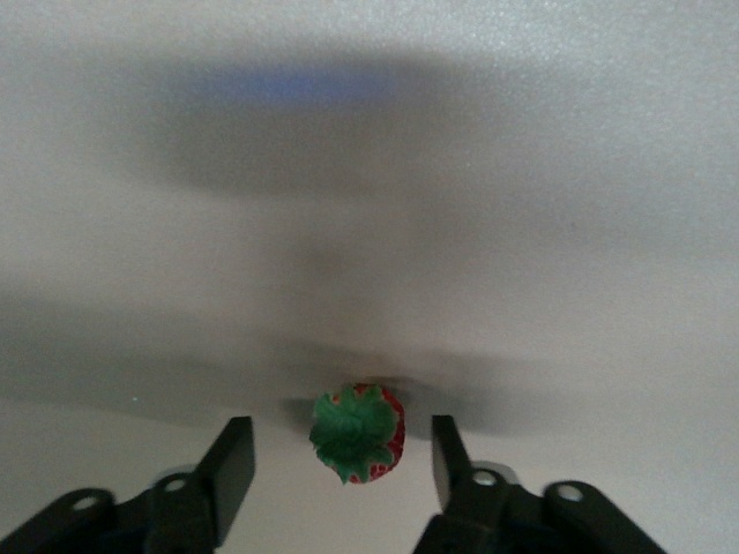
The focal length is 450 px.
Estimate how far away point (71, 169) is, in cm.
12.6
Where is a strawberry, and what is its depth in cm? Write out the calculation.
Pixel: (358, 433)
Endpoints: (357, 384), (357, 483)
Apparent size = 483 − 384 = 99 px
Real size ≈ 3.2 cm
Depth = focal length × real size / apparent size = 450 × 3.2 / 99 = 14.5 cm
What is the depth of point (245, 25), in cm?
10.9
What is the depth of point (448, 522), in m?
0.09
